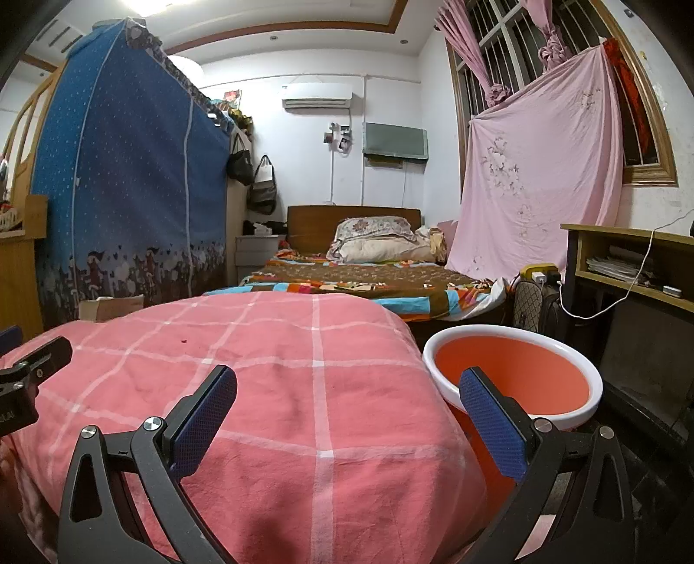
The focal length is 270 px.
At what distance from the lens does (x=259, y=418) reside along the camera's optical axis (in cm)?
15.5

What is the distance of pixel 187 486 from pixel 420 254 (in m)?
2.345

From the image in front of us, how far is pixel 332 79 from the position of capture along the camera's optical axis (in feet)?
8.045

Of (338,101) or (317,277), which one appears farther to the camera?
(338,101)

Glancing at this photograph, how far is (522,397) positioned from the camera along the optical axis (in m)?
0.373

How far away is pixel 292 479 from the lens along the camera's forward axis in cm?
10.6

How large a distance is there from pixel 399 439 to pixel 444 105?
2.840 meters

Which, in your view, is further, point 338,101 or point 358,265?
point 338,101

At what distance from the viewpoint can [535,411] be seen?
33.5 cm

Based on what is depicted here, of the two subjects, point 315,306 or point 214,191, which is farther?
point 214,191

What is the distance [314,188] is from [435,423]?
2.855 m

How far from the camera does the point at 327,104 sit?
8.106 feet

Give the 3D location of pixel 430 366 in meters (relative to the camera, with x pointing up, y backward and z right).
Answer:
(-0.091, -0.296, 0.103)

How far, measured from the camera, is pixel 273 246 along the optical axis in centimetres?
236.6

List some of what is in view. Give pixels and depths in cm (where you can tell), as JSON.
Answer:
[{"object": "shelf", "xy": [629, 269]}, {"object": "bucket", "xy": [511, 372], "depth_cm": 40.0}]

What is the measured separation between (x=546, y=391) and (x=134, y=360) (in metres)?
0.576

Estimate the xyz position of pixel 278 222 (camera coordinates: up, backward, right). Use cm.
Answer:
(70.1, -268.6, -69.1)

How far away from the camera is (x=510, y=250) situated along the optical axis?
134.1 centimetres
